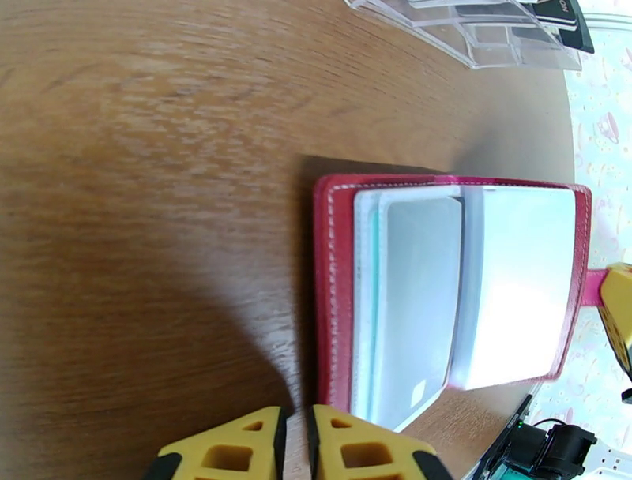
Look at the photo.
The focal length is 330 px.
Query: What depth would a depth sensor at the camera report for the spot at pixel [527, 324]? Roughly is fine.
Result: About 10 cm from the camera.
Query: Please tell me the depth of the open red card holder at [513, 285] as seen from the camera. Roughly is fine.
Result: Around 10 cm.
Query: Distance of the spot at pixel [309, 271] from the lens? Roughly is fine.
Result: Looks like 9 cm.
Query: Give me the range from the camera to the spot at pixel [231, 338]. Roughly is fine.
Result: 8 cm from the camera.
Query: Say whether the spot at pixel [260, 204] is located less than 3 cm from the camera that shot this.
Result: no
Query: what is distance of the spot at pixel [462, 193] to the camera
Roughly is fine.
Result: Depth: 11 cm.
Query: Is the spot at pixel [274, 190] nearer to the camera than the spot at pixel [514, 320], or the other way round?
Result: The nearer one is the spot at pixel [274, 190].
